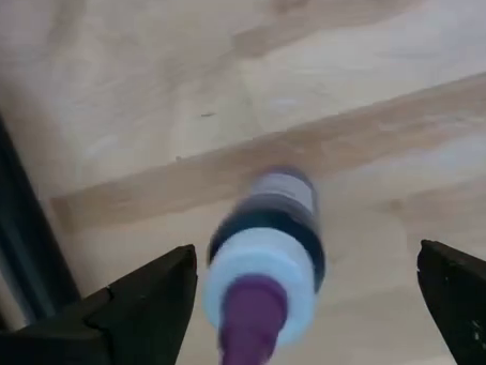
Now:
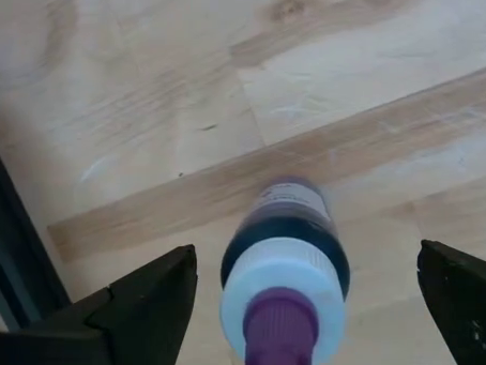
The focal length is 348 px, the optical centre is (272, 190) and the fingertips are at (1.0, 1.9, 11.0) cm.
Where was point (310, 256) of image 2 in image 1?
[288, 247]
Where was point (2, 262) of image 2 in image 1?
[8, 232]
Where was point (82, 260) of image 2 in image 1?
[84, 233]
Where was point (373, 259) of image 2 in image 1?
[357, 250]
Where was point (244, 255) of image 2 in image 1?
[229, 241]
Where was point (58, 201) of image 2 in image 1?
[61, 176]
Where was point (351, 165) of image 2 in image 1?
[343, 159]
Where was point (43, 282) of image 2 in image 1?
[45, 252]
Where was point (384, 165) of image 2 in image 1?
[376, 161]
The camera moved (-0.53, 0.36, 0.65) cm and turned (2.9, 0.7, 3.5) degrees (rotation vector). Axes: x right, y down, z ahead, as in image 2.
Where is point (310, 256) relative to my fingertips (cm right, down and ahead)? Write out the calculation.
Match in image 1: (288, 247)
Lens distortion: small
With the camera's turn undone = (288, 247) rotated by (-2.9, -0.7, -3.5) degrees = (288, 264)
Parallax in x = 288 - 310 = -22 px
Pixels from centre = 288 - 272 = 16 px
Depth = (focal length * move right - pixels from centre * move ahead) / parallax = (348 * (-0.53) - 16 * 0.65) / (-22) = (-184.44 - 10.4) / (-22) = -194.84 / (-22) = 8.9 cm
Right of the camera = (x - centre x) * depth / focal length = (310 - 272) * 8.9 / 348 = 1.0 cm
Down from the camera = (y - centre y) * depth / focal length = (256 - 190) * 8.9 / 348 = 1.7 cm
Offset = (right, down, depth) - fingertips = (1.0, 1.7, 8.9) - (1.0, 1.9, 11.0) = (0.0, -0.2, -2.1) cm
Between the fingers? yes
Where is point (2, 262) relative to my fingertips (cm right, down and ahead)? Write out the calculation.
Match in image 1: (8, 232)
Lens distortion: small
With the camera's turn undone = (8, 232) rotated by (-2.9, -0.7, -3.5) degrees = (3, 267)
Parallax in y = 267 - 262 = 5 px, too small to triangulate
Estimated depth ≈ 18.1 cm
Right of the camera ≈ -14.3 cm
Down from the camera ≈ 3.8 cm
Offset = (right, down, depth) - fingertips = (-14.3, 3.8, 18.1) - (1.0, 1.9, 11.0) = (-15.3, 1.9, 7.1) cm
Between the fingers? no
